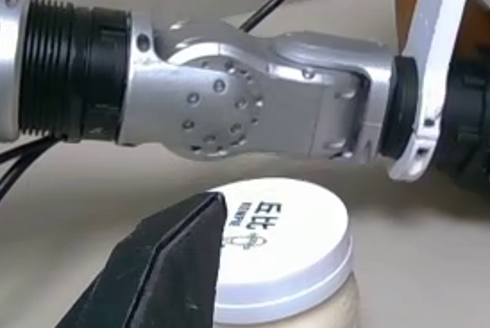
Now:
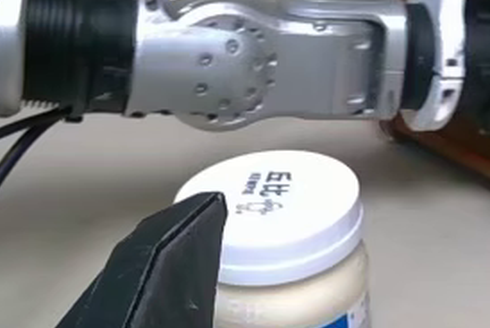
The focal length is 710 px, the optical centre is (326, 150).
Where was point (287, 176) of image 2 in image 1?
[276, 208]
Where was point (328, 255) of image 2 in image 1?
[311, 294]
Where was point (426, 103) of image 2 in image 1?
moved
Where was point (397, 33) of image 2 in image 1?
moved
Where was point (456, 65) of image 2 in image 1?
moved
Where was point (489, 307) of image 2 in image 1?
out of view
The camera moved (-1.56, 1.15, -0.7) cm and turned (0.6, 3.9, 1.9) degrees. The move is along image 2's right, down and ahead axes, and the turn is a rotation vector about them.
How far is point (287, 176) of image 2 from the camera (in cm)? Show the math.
Match in image 1: (276, 208)
Lens distortion: small
With the camera's turn undone = (276, 208) rotated by (-0.6, -3.9, -1.9) degrees = (229, 218)
Parallax in x = 229 - 287 = -58 px
Pixels from centre = 229 - 326 = -97 px
Depth = (focal length * move right - pixels from centre * move ahead) / parallax = (710 * (-1.56) - (-97) * (-0.7)) / (-58) = (-1107.6 - 67.9) / (-58) = -1175.5 / (-58) = 20.3 cm
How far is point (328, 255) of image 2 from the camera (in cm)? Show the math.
Match in image 1: (311, 294)
Lens distortion: small
With the camera's turn undone = (311, 294) rotated by (-0.6, -3.9, -1.9) degrees = (267, 304)
Parallax in x = 267 - 328 = -61 px
Pixels from centre = 267 - 326 = -59 px
Depth = (focal length * move right - pixels from centre * move ahead) / parallax = (710 * (-1.56) - (-59) * (-0.7)) / (-61) = (-1107.6 - 41.3) / (-61) = -1148.9 / (-61) = 18.8 cm
